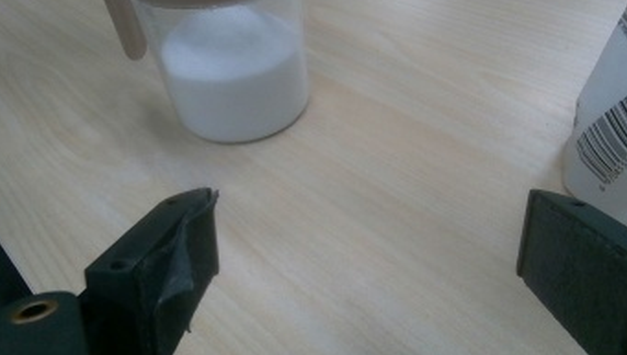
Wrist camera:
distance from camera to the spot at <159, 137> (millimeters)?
That's 229 millimeters.
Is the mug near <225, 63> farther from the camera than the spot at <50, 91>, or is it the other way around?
The spot at <50, 91>, it's more distant.
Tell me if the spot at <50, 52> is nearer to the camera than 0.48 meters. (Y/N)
Y
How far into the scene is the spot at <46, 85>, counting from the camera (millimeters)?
Looks like 274 millimeters.
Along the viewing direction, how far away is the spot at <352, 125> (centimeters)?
Somewhere near 22.3 centimeters.
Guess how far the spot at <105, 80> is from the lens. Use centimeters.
Depth: 27.5 centimeters.
